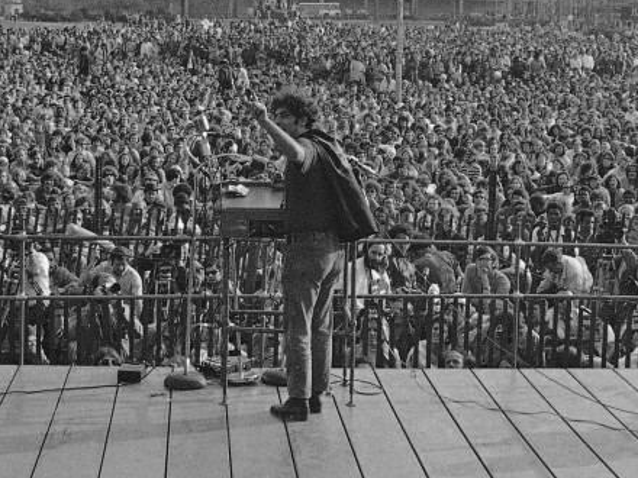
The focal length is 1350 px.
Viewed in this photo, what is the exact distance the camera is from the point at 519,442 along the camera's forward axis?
7167 mm

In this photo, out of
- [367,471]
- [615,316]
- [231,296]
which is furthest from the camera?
[615,316]

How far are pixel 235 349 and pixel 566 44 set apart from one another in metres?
41.7

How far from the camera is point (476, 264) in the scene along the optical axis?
12674 mm

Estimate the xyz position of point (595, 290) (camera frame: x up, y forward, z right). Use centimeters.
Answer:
(-51, 1358, 277)

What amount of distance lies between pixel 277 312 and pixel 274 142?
6.51ft

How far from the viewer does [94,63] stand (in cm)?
4095

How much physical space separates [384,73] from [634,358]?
2773cm

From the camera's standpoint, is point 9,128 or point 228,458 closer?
point 228,458

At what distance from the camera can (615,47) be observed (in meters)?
49.0

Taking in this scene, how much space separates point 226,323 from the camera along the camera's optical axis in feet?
25.1

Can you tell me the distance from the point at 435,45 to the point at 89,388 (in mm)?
42887

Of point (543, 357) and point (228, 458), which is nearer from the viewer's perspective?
point (228, 458)

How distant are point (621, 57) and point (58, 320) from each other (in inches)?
1431

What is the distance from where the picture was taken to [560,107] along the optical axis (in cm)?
2983

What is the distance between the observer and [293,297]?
24.1 ft

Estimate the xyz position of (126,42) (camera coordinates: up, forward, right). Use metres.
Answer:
(7.08, 48.35, -6.92)

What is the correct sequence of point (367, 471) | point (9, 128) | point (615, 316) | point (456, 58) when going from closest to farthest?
point (367, 471) → point (615, 316) → point (9, 128) → point (456, 58)

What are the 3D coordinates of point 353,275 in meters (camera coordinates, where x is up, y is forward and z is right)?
(-0.22, 7.94, 0.20)

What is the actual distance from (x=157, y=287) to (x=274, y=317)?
330 centimetres

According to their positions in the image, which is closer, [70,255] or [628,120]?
[70,255]

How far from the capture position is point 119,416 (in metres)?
7.49

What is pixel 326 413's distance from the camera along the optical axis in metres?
7.63
